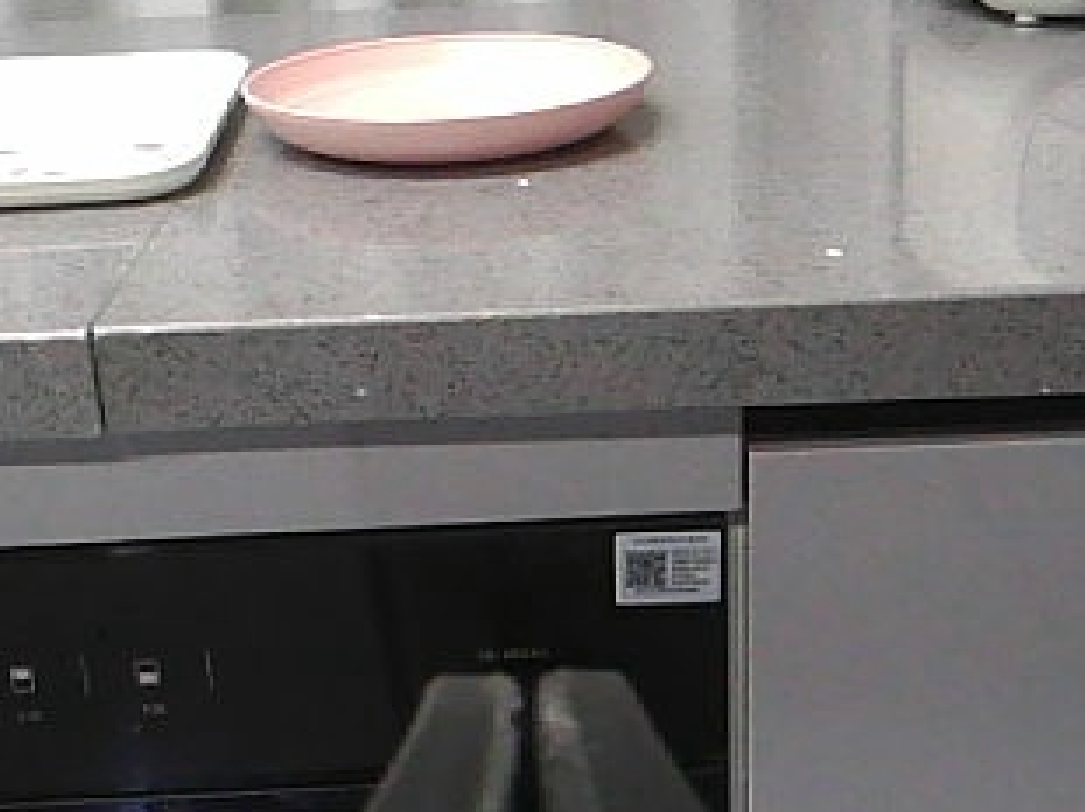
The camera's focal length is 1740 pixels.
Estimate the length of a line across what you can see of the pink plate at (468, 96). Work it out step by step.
Real span ≈ 17.4 cm
Edges: (254, 109), (642, 87)
Span in pixels = √((642 − 254)² + (109 − 87)²) = 389 px
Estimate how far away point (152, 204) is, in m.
0.733
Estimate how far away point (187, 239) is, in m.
0.684
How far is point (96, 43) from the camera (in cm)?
109.4
